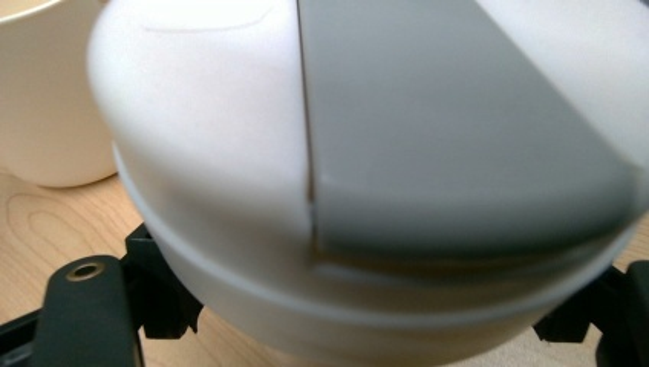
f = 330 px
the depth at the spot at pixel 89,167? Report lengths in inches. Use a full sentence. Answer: In this image, the depth of the spot at pixel 89,167 is roughly 7.2 in.
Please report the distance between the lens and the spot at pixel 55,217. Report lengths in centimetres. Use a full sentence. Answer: The spot at pixel 55,217 lies at roughly 17.8 cm from the camera.
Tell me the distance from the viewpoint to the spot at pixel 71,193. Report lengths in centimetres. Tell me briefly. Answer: The depth of the spot at pixel 71,193 is 18.9 cm.
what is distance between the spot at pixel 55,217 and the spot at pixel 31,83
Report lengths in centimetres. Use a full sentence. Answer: The actual distance between the spot at pixel 55,217 and the spot at pixel 31,83 is close to 7.3 cm.
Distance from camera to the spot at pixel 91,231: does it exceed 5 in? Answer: yes
